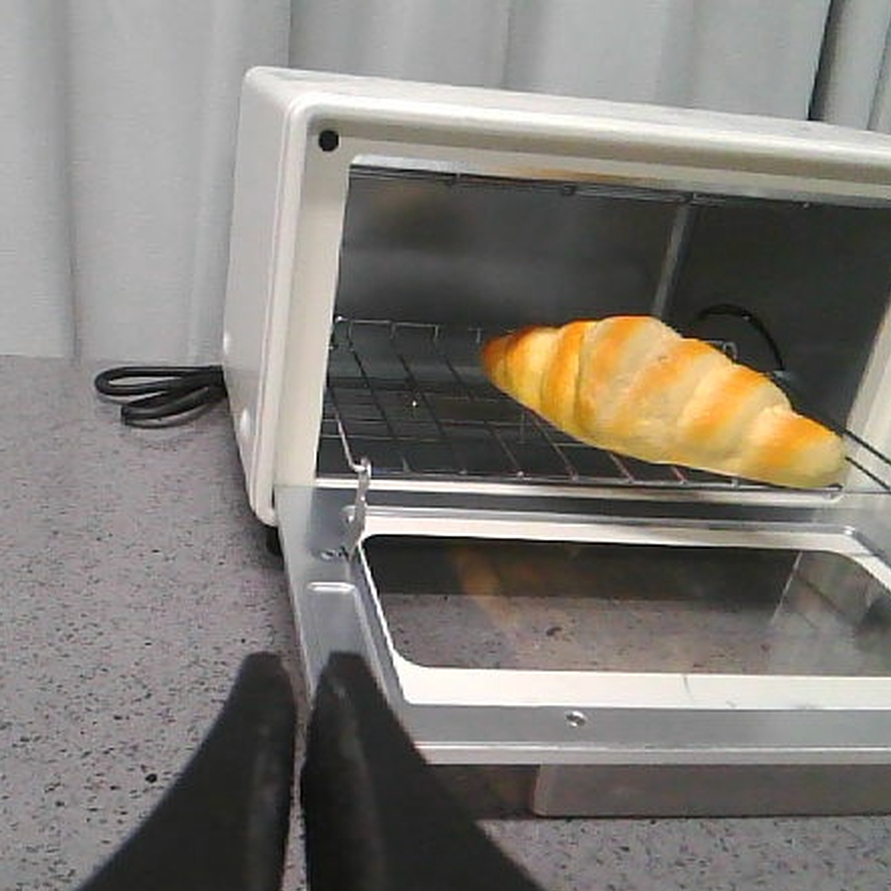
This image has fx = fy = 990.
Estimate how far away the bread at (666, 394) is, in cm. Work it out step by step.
Real size ≈ 15.0 cm
Edge pixels: (489, 341), (840, 446)
Size in pixels = √((840 - 489)² + (446 - 341)²) = 366 px
Depth = focal length × real size / size in pixels = 990 × 15.0 / 366 = 40.6 cm
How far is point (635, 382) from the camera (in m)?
0.403
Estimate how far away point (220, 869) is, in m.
0.070
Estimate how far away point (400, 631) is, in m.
0.414
